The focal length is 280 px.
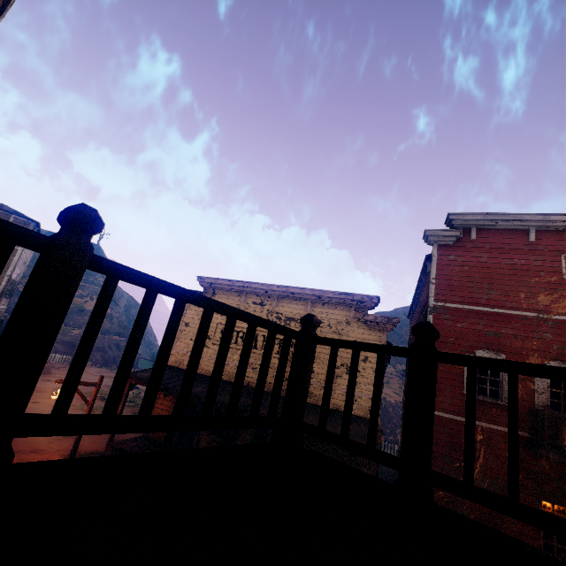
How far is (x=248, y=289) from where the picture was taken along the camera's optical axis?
1381 cm

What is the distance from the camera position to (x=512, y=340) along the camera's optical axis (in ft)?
32.8

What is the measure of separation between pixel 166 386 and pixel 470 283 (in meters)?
12.6

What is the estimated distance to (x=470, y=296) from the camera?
10.9 m

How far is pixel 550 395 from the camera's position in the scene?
9.31m

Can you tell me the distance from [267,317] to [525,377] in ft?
32.0

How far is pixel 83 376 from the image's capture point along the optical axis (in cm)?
2825

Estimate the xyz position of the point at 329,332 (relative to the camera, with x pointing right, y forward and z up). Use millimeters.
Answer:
(1980, 12070, -2093)

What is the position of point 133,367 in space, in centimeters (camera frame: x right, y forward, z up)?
(-2187, 4153, -1239)

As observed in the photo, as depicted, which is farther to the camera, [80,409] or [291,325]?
[80,409]

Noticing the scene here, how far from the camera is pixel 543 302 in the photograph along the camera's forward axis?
33.1 ft

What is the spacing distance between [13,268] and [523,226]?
29157 millimetres

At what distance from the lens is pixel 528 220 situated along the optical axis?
35.7 feet

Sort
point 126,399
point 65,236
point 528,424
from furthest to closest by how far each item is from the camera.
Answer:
point 126,399 → point 528,424 → point 65,236

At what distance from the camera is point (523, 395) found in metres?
9.41

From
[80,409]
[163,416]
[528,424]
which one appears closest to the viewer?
[163,416]

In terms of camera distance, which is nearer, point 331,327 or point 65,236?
point 65,236

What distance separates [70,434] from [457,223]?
1367 cm

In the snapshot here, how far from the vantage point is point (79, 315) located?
130 ft

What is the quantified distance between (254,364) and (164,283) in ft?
38.6

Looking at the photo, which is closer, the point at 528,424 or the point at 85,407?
the point at 528,424

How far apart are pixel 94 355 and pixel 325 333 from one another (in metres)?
35.7

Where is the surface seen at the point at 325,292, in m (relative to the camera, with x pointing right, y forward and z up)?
(1.84, 12.38, -0.41)
